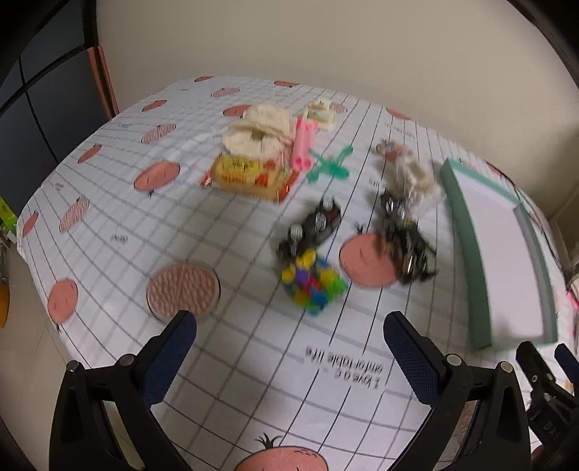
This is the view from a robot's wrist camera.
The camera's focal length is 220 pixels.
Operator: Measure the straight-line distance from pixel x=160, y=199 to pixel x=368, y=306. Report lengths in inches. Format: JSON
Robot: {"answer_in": 10.1}
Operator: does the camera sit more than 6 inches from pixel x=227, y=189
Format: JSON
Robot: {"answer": true}
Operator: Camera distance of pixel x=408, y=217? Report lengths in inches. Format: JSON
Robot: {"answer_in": 9.1}
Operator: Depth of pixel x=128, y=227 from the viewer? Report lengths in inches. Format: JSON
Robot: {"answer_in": 8.3}
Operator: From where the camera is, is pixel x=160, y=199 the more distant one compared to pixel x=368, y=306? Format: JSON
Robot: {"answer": true}
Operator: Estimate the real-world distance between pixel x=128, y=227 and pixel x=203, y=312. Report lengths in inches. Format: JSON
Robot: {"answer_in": 5.8}
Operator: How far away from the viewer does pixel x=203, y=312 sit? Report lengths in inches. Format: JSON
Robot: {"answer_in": 6.7}
